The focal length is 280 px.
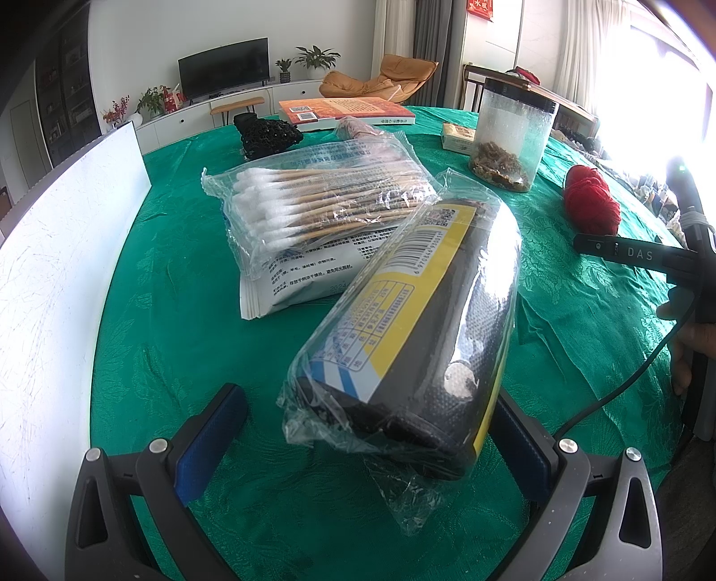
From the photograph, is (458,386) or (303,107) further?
(303,107)

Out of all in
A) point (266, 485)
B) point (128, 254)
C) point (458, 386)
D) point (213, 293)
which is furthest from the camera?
point (128, 254)

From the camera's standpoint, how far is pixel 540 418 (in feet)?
0.343

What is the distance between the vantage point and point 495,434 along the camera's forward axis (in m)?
0.088

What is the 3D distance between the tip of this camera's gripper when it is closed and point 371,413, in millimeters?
73

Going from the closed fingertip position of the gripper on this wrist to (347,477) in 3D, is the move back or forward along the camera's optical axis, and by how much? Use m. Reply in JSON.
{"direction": "back", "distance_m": 0.039}

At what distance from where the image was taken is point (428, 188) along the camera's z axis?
166 millimetres

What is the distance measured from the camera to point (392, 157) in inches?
6.42

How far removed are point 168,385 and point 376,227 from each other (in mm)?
138

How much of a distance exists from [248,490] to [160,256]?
17.8cm

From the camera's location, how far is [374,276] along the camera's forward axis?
3.48 inches

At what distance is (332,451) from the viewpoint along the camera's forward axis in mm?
98

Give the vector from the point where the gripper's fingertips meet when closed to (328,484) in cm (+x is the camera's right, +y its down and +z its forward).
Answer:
(-1.3, 3.3, -4.1)

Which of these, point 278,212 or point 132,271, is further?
point 132,271

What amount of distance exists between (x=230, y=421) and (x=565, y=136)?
1247 mm

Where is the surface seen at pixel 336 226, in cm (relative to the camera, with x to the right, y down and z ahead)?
(-1.2, -4.0, 13.1)

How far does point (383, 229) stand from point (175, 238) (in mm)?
168

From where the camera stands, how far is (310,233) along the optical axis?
0.125 meters

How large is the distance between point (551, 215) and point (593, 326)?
0.147m

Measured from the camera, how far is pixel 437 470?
6.7 centimetres

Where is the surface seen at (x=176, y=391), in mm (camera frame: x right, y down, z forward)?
(-91, 41, 108)

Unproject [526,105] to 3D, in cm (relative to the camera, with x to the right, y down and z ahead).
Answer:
(15.7, -19.4, 17.4)

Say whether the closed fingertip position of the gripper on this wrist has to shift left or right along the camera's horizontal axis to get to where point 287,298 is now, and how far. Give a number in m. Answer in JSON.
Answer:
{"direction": "left", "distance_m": 0.036}

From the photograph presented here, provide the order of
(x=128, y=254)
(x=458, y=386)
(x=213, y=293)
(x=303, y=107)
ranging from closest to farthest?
(x=458, y=386)
(x=213, y=293)
(x=128, y=254)
(x=303, y=107)

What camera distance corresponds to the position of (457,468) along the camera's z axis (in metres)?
0.064

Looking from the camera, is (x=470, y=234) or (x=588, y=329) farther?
(x=588, y=329)

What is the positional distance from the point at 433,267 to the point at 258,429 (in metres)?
0.093
